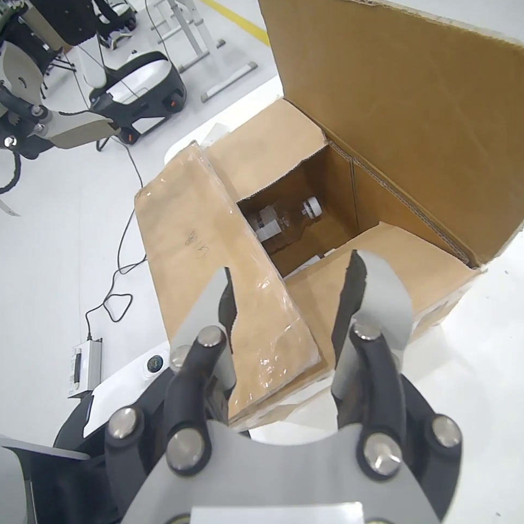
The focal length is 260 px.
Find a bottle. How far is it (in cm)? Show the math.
Position in the image: (276, 226)
Edge pixels: (277, 202), (298, 239)
Size in the image = √((298 − 277)² + (239 − 202)²) = 43 px
Physical size ≈ 6.8 cm
Depth = focal length × physical size / size in the image = 260 × 6.8 / 43 = 41.1 cm
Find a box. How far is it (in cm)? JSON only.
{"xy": [428, 135], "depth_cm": 15.4}
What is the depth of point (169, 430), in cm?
6.2
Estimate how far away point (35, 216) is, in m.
1.978
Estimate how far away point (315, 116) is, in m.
0.275
